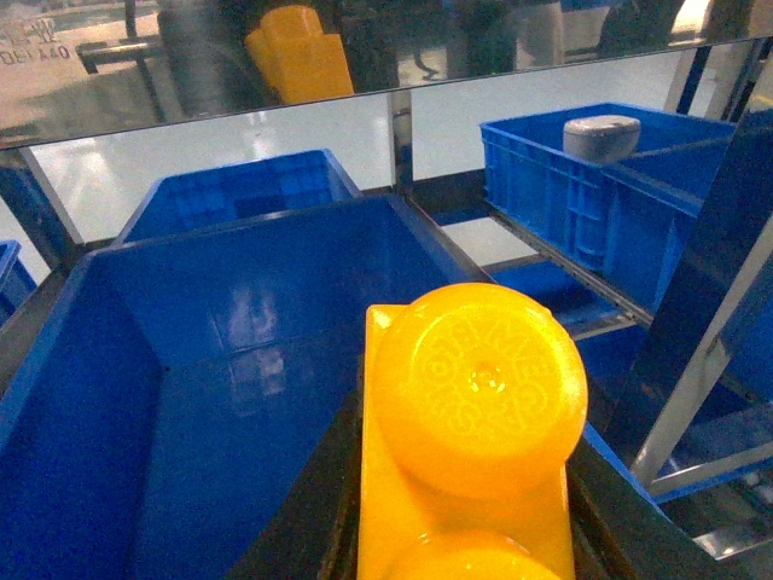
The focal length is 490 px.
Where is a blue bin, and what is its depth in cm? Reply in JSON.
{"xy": [186, 202], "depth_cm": 94.9}
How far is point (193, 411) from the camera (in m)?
0.558
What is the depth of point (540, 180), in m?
0.846
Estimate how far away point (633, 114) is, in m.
1.005
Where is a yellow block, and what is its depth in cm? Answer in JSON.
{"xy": [476, 392], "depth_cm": 6.5}
